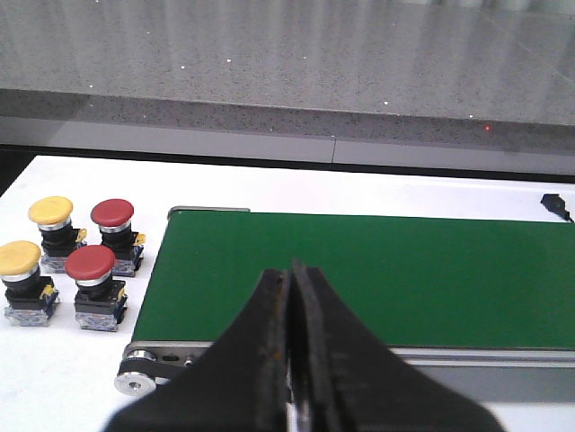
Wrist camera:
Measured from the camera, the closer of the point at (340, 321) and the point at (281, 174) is the point at (340, 321).
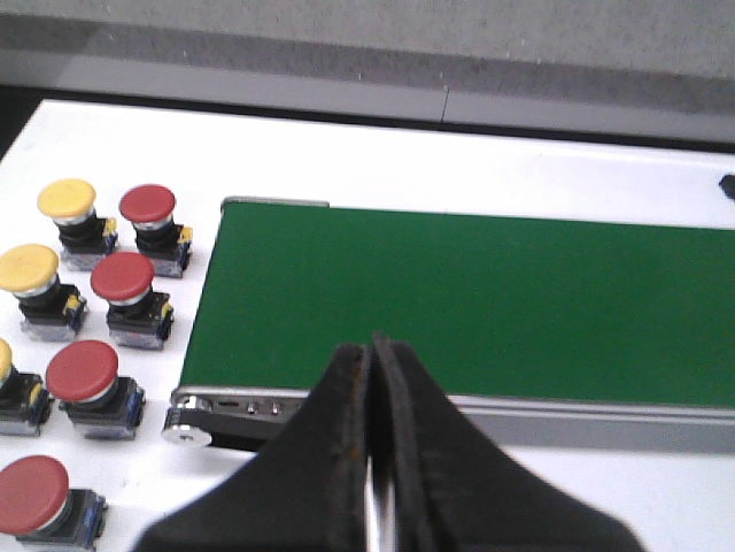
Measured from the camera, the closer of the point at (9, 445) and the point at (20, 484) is the point at (20, 484).
